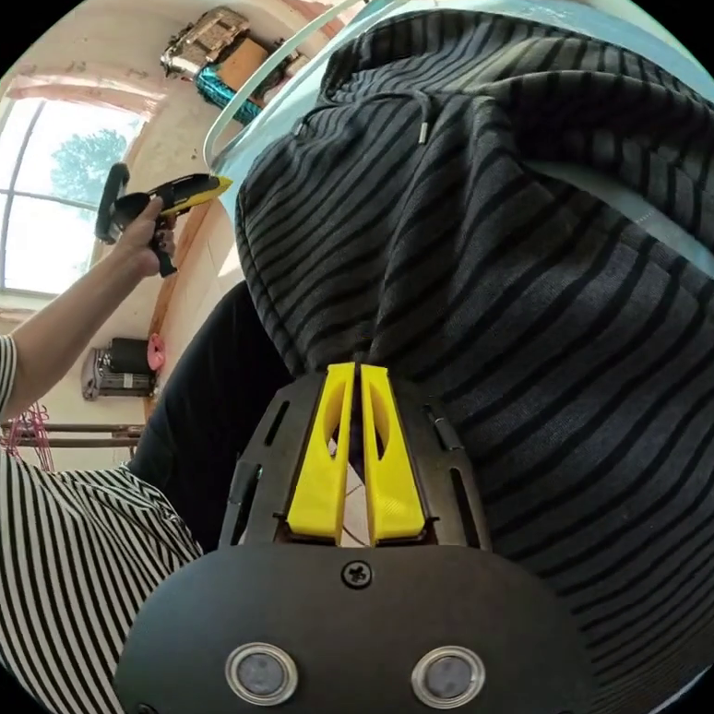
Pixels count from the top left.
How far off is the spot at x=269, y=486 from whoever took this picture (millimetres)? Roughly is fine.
65 mm.
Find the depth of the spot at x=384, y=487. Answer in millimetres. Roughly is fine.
67 mm.
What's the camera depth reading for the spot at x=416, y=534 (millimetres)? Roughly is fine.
55 mm.
